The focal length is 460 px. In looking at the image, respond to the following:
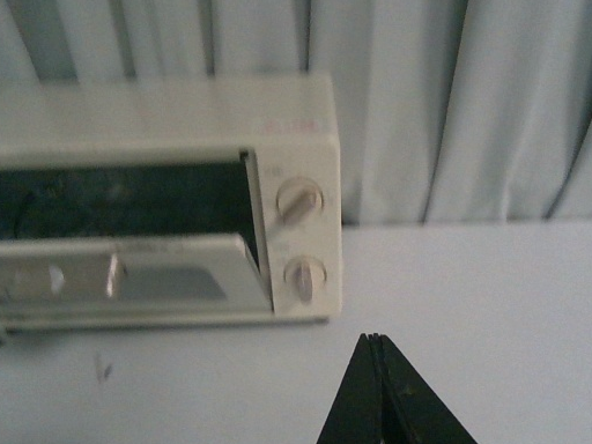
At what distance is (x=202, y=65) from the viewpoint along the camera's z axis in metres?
0.507

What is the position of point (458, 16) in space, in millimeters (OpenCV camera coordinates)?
(169, -214, 478)

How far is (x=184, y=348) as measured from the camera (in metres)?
0.443

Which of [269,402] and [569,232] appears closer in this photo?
[269,402]

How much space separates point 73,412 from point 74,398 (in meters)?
0.015

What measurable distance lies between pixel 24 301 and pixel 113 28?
12.77 inches

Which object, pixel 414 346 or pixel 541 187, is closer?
pixel 414 346

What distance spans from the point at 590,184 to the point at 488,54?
23.1cm

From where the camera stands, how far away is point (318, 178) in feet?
1.134

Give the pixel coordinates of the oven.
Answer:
(145, 132)

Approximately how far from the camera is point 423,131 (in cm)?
53.8

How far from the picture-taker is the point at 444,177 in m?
0.560

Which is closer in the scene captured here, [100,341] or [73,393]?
[73,393]

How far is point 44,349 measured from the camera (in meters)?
0.450

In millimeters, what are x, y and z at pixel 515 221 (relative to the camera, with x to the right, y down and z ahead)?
(298, -1, 611)

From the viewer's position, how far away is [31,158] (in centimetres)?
34.5

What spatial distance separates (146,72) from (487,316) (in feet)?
1.449

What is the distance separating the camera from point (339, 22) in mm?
472
